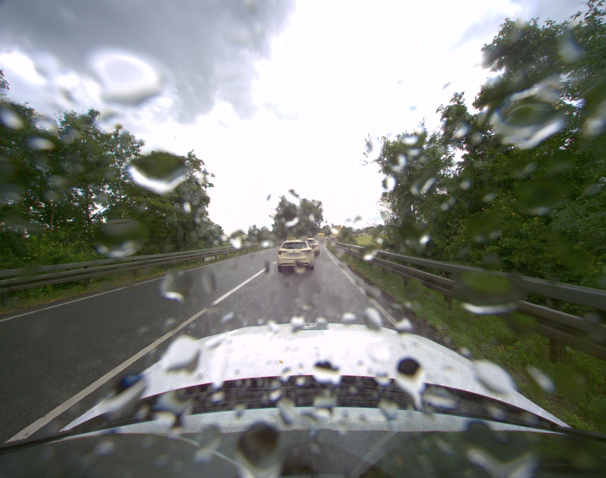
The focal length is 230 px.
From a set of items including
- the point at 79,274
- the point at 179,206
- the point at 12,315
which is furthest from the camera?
the point at 179,206

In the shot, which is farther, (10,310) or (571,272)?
(10,310)

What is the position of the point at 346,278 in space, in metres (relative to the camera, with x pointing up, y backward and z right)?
(-1.48, -8.26, 1.42)

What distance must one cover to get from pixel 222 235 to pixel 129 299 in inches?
2039

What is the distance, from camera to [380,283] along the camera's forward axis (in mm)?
6879

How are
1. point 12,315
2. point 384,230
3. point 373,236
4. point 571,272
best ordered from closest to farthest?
point 571,272 < point 12,315 < point 384,230 < point 373,236

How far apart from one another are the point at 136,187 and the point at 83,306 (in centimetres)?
1082

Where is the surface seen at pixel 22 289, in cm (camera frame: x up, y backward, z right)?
(-125, -559, -702)

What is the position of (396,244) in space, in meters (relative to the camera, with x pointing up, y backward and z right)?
(-0.38, -13.25, 5.20)

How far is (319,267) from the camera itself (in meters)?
11.7

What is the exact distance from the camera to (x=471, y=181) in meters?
7.99

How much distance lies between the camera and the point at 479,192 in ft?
27.0

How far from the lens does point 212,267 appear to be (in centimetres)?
1252

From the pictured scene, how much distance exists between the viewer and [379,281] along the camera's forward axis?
23.0 ft

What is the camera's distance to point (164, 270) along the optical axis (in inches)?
468

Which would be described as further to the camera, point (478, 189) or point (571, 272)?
point (478, 189)

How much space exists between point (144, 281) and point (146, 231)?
6.45 meters

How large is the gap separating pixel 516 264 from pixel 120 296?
396 inches

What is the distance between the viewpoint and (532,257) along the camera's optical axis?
15.0 feet

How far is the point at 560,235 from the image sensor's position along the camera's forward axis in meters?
4.91

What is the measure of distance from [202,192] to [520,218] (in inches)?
686

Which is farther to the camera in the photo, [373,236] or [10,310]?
[373,236]

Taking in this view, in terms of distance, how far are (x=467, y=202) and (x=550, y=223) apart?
15.7 ft
